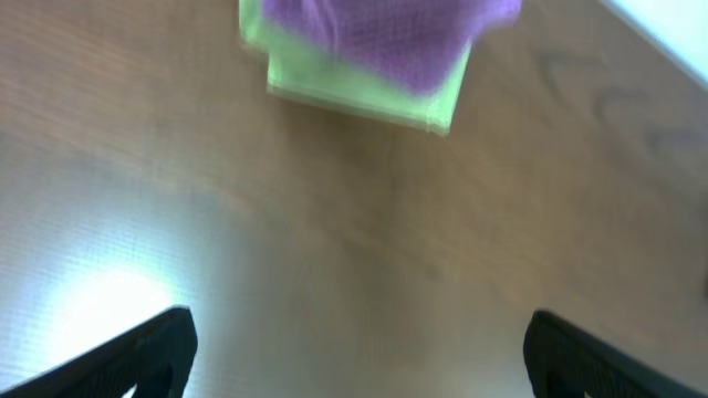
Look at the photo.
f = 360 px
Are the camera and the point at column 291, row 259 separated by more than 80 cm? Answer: No
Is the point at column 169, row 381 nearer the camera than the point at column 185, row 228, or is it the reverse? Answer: Looking at the point at column 169, row 381 and the point at column 185, row 228, what sits nearer the lens is the point at column 169, row 381.
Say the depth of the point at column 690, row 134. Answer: The depth of the point at column 690, row 134 is 46.0 cm.
